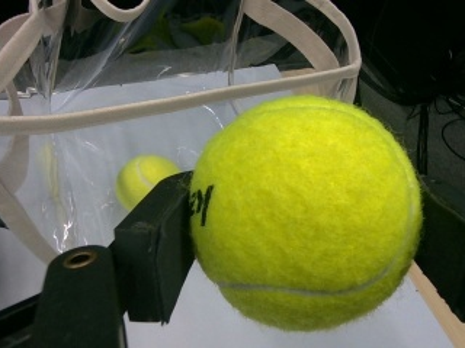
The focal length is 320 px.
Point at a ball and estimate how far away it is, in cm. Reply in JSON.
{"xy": [307, 210], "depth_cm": 7.1}
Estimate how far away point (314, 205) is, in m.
0.071
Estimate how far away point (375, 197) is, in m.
0.073
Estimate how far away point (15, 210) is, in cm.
18.2
